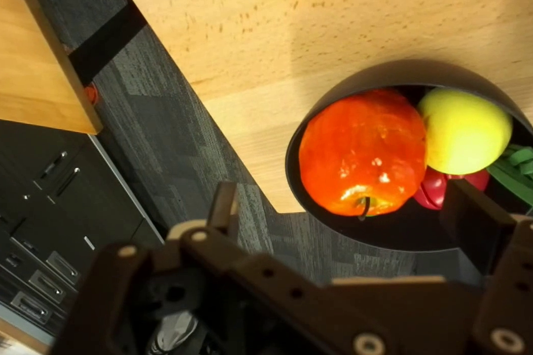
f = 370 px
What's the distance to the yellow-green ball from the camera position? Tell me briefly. I'd say 21.7 cm.
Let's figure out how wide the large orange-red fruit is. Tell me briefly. It measures about 7.3 cm.
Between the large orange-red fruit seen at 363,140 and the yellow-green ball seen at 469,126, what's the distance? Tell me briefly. About 6.8 cm apart.
